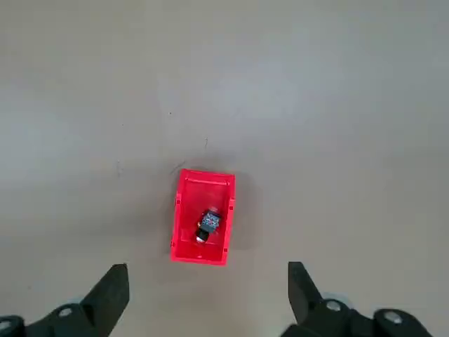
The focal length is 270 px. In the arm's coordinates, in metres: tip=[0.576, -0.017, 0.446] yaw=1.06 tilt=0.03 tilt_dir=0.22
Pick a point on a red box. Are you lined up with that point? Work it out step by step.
Red box: pixel (203, 191)
Spot straight below the gripper: (218, 167)
Error right in the image ≈ -0.033 m
Error up in the image ≈ -0.048 m
Image right, in the arm's axes = (cos(yaw), sin(yaw)) = (cos(1.06), sin(1.06)) = (0.489, 0.872)
Image up, in the arm's axes = (-sin(yaw), cos(yaw)) = (-0.872, 0.489)
Move = error right * image right + error up * image up = -0.033 * (0.489, 0.872) + (-0.048) * (-0.872, 0.489) = (0.026, -0.052) m
Goal = tip + move = (0.576, -0.017) + (0.026, -0.052) = (0.602, -0.069) m
Length of the move = sqrt(0.026^2 + (-0.052)^2) = 0.058 m
Lined up (within 0.02 m)? 0.058 >= 0.02, so no
